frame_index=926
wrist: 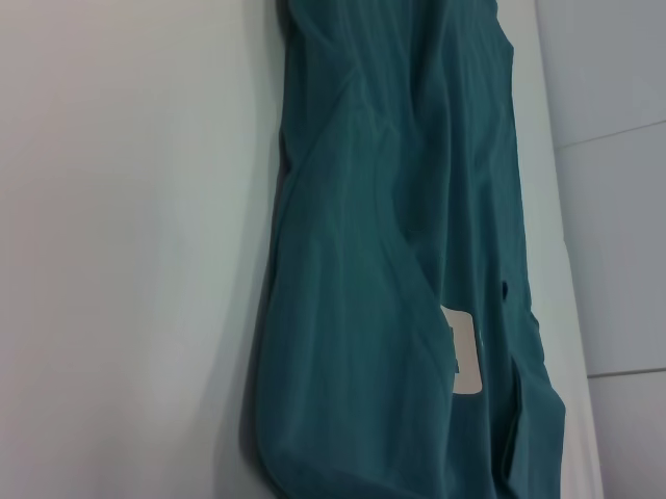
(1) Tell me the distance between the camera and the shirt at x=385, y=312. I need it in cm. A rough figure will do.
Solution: 30
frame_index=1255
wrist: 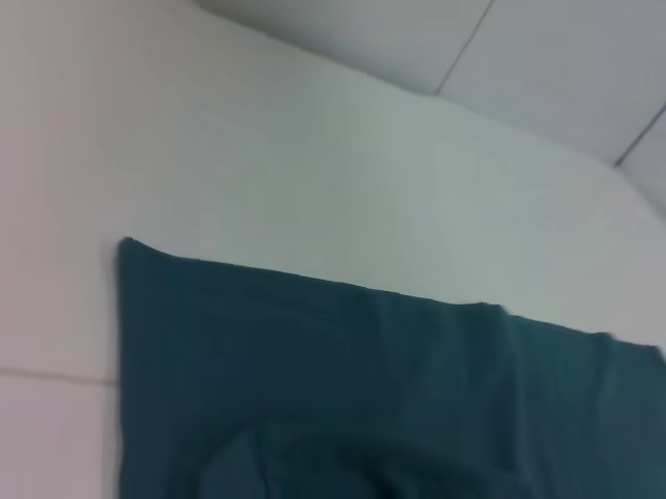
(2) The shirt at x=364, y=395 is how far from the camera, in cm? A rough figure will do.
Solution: 38
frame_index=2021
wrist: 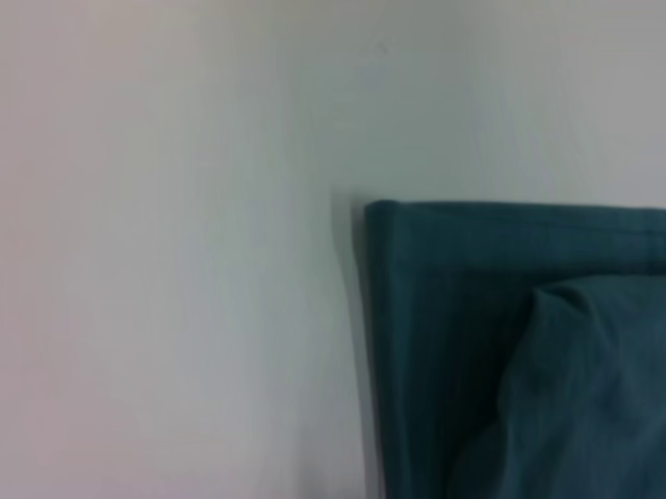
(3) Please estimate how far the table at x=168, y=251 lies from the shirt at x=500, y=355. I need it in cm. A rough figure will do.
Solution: 13
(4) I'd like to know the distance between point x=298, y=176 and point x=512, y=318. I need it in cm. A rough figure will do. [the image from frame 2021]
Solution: 10
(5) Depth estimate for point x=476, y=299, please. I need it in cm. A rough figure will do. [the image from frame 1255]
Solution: 53
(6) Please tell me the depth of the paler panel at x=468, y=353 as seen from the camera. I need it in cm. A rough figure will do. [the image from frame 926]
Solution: 38
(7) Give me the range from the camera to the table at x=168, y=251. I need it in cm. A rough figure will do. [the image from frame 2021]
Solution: 17
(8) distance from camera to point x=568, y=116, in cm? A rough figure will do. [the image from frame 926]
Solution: 108
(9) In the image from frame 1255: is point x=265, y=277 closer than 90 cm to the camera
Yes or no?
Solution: yes
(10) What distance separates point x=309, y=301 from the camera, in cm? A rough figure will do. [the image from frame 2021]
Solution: 19
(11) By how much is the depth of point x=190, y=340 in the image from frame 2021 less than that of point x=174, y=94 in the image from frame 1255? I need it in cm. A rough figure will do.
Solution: 39
